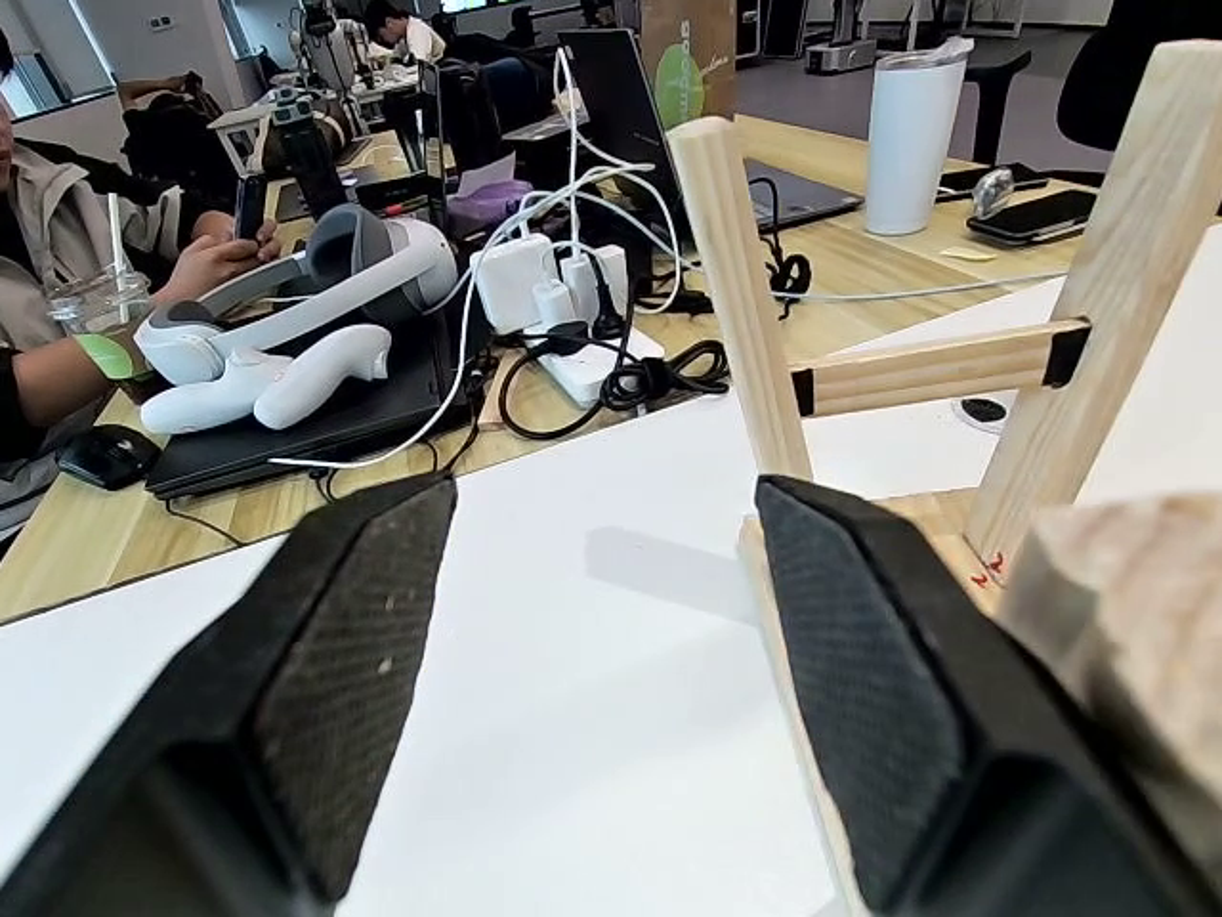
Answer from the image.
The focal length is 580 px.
> For a person facing the camera, which one is on their left, the black mouse or the plastic cup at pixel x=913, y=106? Answer in JSON.
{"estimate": "the plastic cup"}
> After rotating the picture a whole turn, is the black mouse on the right or left of the plastic cup? Answer in JSON.
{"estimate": "left"}
